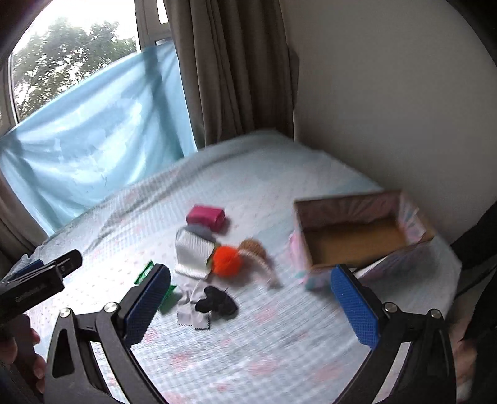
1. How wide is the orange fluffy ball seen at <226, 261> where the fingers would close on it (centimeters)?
about 6.2 centimeters
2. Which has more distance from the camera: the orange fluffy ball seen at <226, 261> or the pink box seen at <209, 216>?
the pink box
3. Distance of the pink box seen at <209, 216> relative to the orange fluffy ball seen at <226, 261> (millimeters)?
about 158 millimeters
